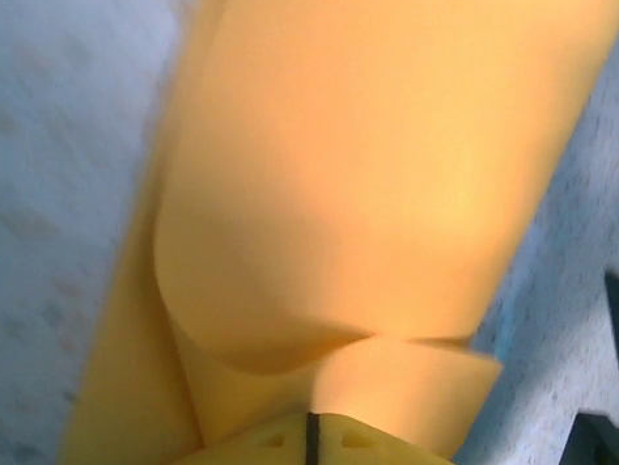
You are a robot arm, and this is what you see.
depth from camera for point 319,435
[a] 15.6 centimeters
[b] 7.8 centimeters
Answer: [b]
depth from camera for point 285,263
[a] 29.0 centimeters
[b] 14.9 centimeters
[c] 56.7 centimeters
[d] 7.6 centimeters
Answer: [d]
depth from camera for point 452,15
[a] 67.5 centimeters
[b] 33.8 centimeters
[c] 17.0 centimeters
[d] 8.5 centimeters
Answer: [d]
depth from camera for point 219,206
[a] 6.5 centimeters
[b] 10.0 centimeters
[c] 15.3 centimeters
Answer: [a]
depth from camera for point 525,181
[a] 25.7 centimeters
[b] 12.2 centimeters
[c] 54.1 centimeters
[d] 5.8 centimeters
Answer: [b]
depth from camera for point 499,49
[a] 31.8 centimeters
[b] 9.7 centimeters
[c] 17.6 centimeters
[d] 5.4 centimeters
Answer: [b]
